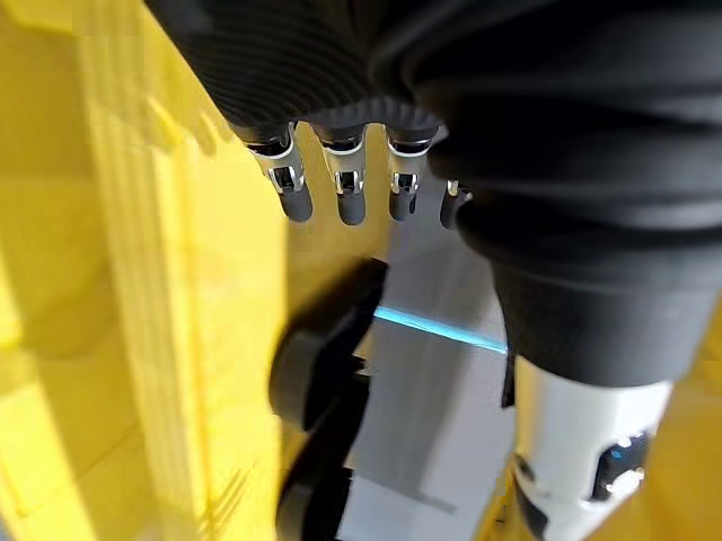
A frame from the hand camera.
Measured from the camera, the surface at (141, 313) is 7.7in away.
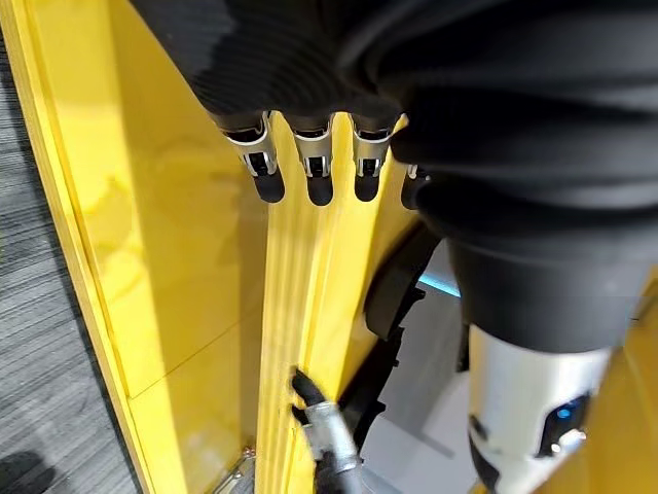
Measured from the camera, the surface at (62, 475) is 26.6in away.
